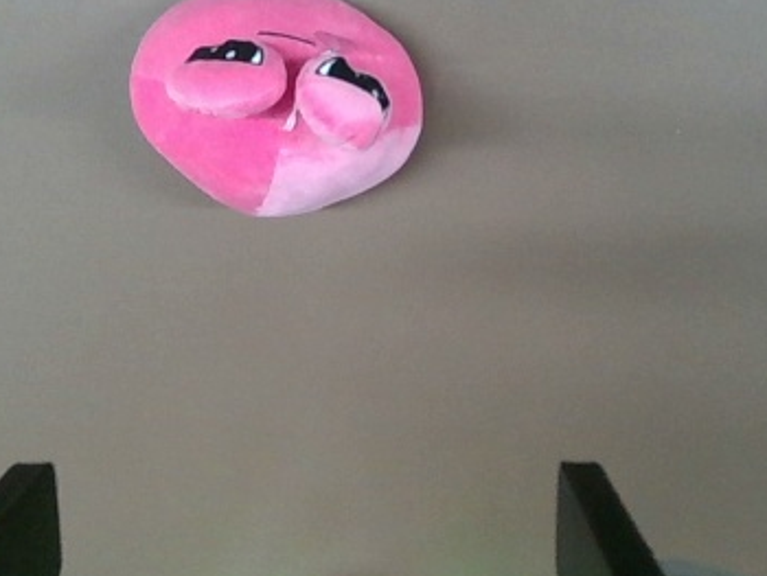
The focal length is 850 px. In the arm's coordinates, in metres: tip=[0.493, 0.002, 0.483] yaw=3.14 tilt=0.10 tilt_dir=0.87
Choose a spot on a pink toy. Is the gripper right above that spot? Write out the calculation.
Pink toy: pixel (281, 97)
Where the gripper would land: (390, 177)
Offset right in the image ≈ -0.050 m
Offset up in the image ≈ 0.068 m
Image right, in the arm's axes = (cos(yaw), sin(yaw)) = (cos(3.14), sin(3.14)) = (-1.000, 0.002)
Image up, in the arm's axes = (-sin(yaw), cos(yaw)) = (-0.002, -1.000)
Move = offset right · image right + offset up · image up = -0.050 · (-1.000, 0.002) + 0.068 · (-0.002, -1.000) = (0.050, -0.068) m
Goal = tip + move = (0.493, 0.002) + (0.050, -0.068) = (0.543, -0.066) m
Distance to move = √(0.050² + (-0.068)²) = 0.084 m
Lined up (within 0.02 m)? 0.084 ≥ 0.02, so no
